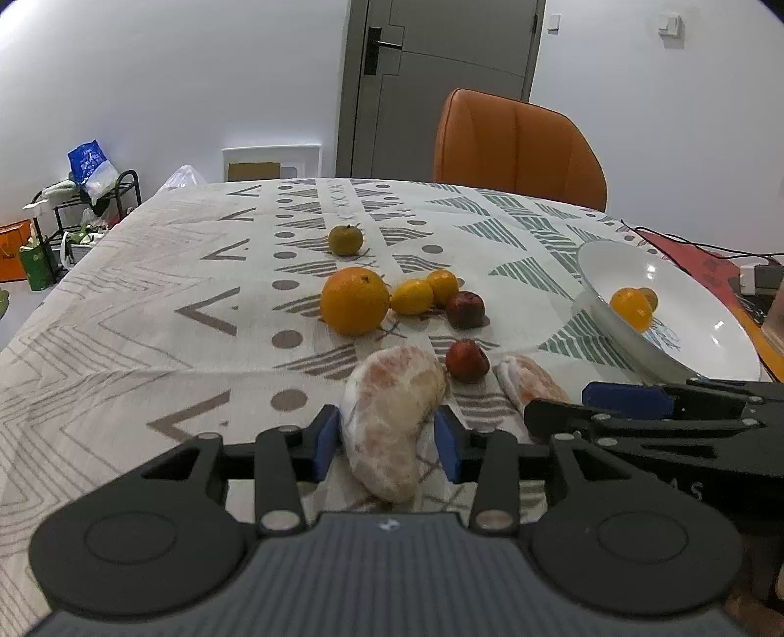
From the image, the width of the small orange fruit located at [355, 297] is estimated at 39 millimeters.
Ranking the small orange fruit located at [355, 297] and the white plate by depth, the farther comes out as the white plate.
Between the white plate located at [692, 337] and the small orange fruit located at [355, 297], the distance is 311 millimeters.
